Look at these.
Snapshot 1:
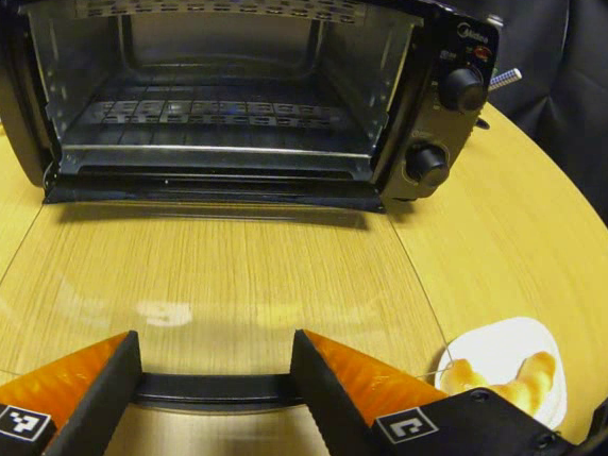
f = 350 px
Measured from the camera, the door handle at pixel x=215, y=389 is 147 millimeters away.
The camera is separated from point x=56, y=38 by 153 millimeters.
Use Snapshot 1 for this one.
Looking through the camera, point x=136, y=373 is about 130 millimeters away.
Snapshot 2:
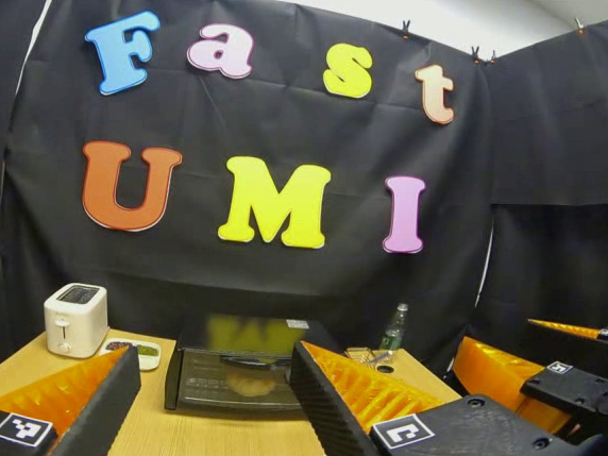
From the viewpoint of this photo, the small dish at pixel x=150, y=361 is 696 millimeters away.
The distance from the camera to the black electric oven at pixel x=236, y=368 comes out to 547 millimeters.
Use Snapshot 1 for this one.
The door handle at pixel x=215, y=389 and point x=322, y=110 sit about 271 millimeters from each other.
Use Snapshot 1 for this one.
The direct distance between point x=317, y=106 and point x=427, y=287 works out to 207 millimeters.
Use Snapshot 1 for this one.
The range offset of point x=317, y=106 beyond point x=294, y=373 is 158 millimeters.
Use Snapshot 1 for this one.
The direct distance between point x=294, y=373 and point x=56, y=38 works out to 281 millimeters.
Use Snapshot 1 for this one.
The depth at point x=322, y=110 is 301 millimeters.
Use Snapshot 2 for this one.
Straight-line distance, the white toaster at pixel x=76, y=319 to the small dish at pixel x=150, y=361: 215 millimeters.
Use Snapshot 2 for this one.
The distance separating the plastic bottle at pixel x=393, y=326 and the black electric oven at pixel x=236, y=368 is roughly 499 millimeters.
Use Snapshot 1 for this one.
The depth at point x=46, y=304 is 160 millimeters.
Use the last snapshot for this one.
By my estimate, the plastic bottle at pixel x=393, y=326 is 888 millimeters from the camera.
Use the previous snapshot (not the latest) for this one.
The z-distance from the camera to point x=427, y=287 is 233 millimeters.
